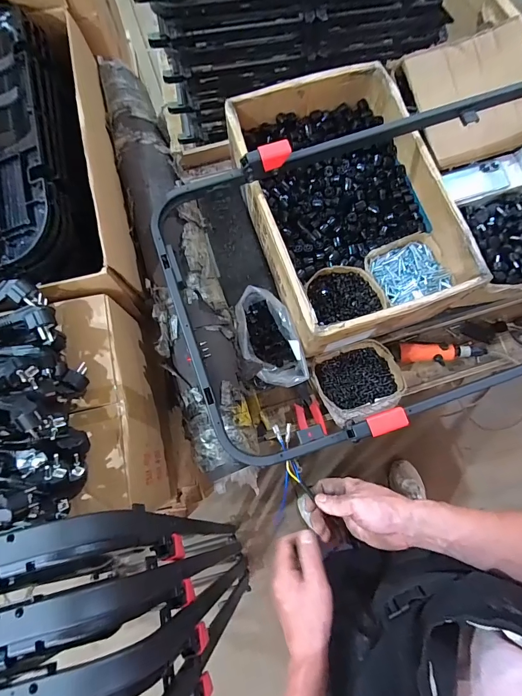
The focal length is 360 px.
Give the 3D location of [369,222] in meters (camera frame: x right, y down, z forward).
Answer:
(0.240, -0.276, 0.805)

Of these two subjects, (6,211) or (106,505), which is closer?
(106,505)

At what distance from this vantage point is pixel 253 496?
4.475ft

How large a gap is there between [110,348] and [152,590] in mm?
336

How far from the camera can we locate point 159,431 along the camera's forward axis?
0.670 meters

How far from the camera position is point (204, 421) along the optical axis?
57.9 centimetres

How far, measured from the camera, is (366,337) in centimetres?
76.6

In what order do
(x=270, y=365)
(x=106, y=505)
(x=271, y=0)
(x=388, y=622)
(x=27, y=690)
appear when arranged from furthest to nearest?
(x=271, y=0) → (x=270, y=365) → (x=106, y=505) → (x=388, y=622) → (x=27, y=690)

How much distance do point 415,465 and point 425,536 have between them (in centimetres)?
100.1

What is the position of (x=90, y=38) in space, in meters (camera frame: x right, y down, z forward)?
(-0.333, -0.603, 0.711)

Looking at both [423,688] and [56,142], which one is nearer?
[423,688]

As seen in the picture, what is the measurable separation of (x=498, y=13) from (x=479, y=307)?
0.672m

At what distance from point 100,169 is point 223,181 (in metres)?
0.208

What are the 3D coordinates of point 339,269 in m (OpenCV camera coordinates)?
(0.164, -0.163, 0.763)

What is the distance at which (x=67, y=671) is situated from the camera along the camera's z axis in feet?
1.230

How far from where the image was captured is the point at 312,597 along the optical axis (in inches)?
18.43

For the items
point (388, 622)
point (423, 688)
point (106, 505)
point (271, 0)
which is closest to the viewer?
point (423, 688)

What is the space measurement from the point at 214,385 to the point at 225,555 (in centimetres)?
88.6

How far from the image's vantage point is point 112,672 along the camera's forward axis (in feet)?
1.316

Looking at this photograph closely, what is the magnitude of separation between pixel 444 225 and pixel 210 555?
3.735 feet

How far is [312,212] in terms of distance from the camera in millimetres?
806

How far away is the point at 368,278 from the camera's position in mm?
757

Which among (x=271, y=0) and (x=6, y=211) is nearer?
(x=6, y=211)
